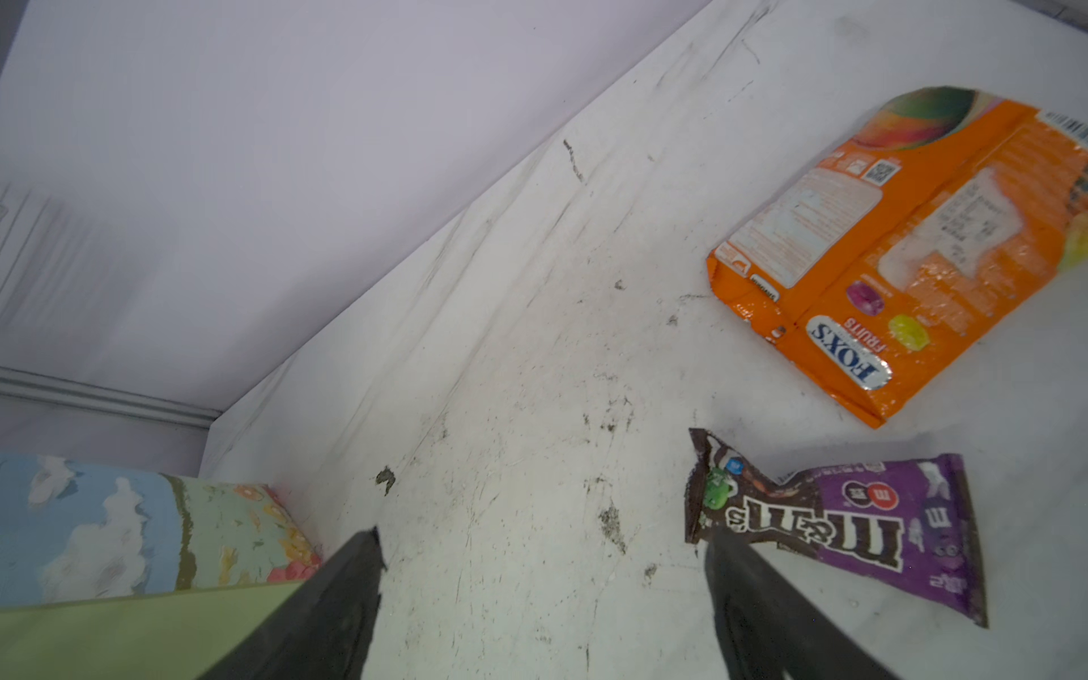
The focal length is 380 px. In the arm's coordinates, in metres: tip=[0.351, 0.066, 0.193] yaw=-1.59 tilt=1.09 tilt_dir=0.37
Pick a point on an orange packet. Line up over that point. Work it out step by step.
Orange packet: at (923, 230)
Where the gripper would land: (714, 544)
Gap right in the image: about 0.134 m
Gap up in the image: about 0.124 m
Image right, in the arm's axes = (cos(yaw), sin(yaw)) = (cos(-1.59), sin(-1.59)) = (-0.019, -1.000)
Image up, in the arm's axes = (-sin(yaw), cos(yaw)) = (1.000, -0.019)
Move = gap right * image right + gap up * image up = 0.134 * (-0.019, -1.000) + 0.124 * (1.000, -0.019) = (0.121, -0.136) m
New position = tip + move = (0.351, 0.066) + (0.121, -0.136) = (0.472, -0.070) m
Length of the move = sqrt(0.121^2 + (-0.136)^2) = 0.182 m
Lined up to begin with (within 0.02 m)? 0.182 >= 0.02, so no
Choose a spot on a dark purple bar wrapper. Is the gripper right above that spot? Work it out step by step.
Dark purple bar wrapper: at (882, 520)
Where the gripper would land: (714, 544)
Gap right in the image: about 0.079 m
Gap up in the image: about 0.008 m
Image right, in the arm's axes = (cos(yaw), sin(yaw)) = (cos(-1.59), sin(-1.59)) = (-0.019, -1.000)
Image up, in the arm's axes = (-sin(yaw), cos(yaw)) = (1.000, -0.019)
Move = gap right * image right + gap up * image up = 0.079 * (-0.019, -1.000) + 0.008 * (1.000, -0.019) = (0.006, -0.079) m
New position = tip + move = (0.351, 0.066) + (0.006, -0.079) = (0.357, -0.013) m
Length of the move = sqrt(0.006^2 + (-0.079)^2) = 0.079 m
Lined up (within 0.02 m)? 0.079 >= 0.02, so no
